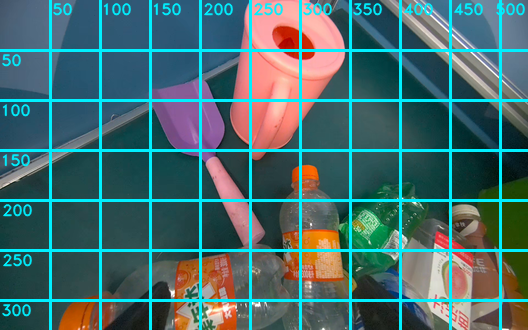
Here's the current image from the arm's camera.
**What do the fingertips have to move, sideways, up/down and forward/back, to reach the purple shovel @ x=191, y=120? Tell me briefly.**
83 mm to the left, 50 mm up and 178 mm forward, gripper frame.

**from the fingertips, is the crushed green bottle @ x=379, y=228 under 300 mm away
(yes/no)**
Yes.

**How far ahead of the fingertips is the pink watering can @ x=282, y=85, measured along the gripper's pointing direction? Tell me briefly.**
Estimated 110 mm.

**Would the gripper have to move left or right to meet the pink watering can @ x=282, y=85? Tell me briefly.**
Right!

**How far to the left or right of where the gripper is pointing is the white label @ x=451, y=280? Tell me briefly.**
My estimate is 218 mm to the right.

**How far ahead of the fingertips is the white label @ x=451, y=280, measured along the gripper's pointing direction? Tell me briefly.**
Roughly 77 mm.

